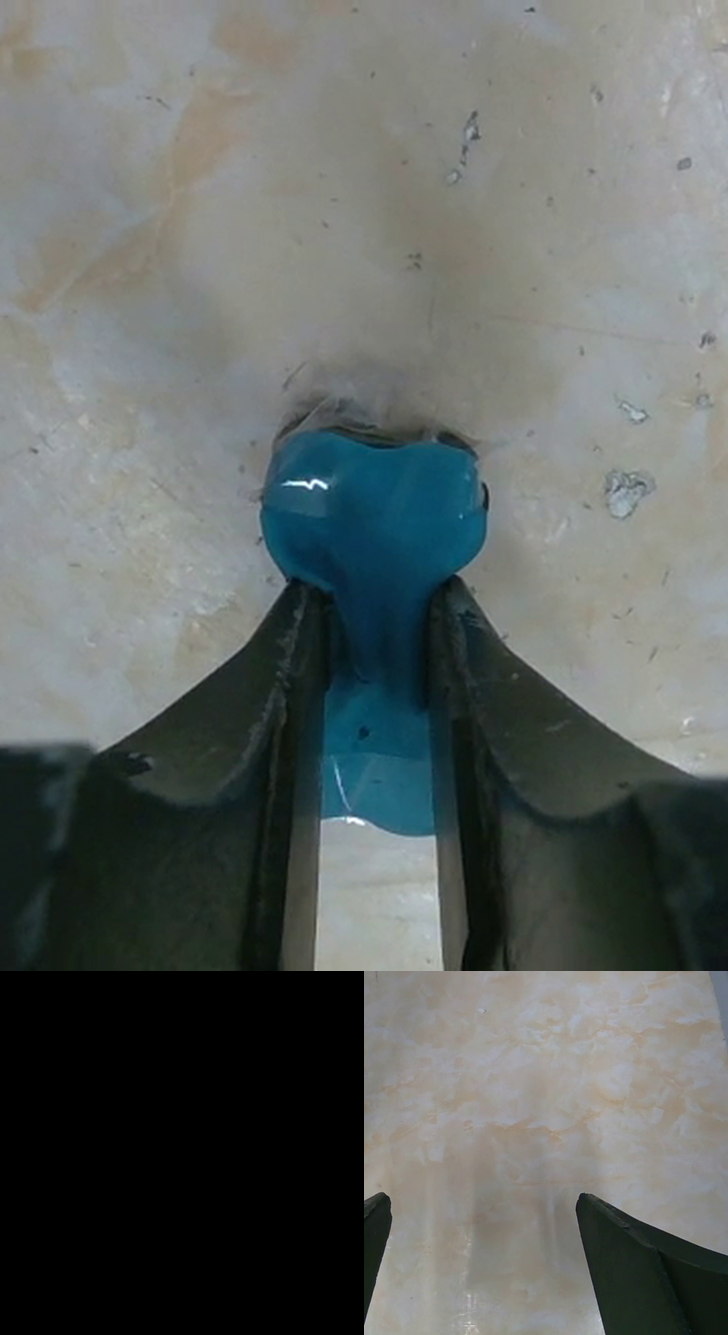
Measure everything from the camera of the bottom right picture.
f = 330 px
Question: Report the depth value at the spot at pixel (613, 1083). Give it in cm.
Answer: 24.1

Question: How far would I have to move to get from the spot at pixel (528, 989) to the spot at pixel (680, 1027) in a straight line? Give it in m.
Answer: 0.117

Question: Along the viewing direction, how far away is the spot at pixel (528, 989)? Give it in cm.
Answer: 26.3

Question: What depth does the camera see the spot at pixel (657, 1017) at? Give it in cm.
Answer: 25.2

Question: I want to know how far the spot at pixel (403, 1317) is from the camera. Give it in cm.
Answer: 20.5

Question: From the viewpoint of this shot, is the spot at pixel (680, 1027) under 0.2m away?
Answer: No

